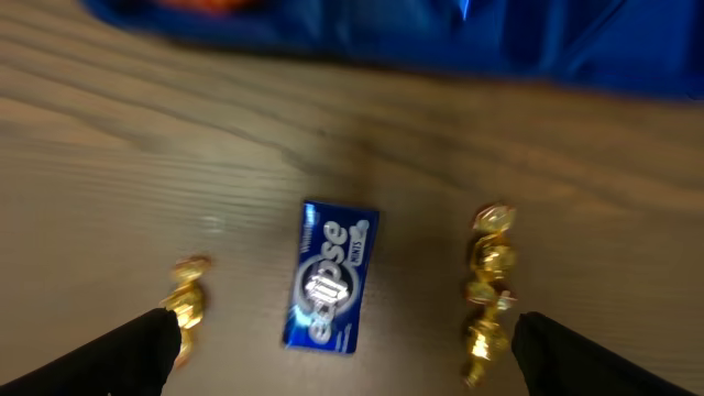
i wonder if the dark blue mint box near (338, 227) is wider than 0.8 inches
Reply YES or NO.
YES

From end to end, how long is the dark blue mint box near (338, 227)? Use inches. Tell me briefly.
3 inches.

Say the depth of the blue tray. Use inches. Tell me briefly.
The depth is 7 inches.

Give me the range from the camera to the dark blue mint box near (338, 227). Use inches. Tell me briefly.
7 inches, roughly.

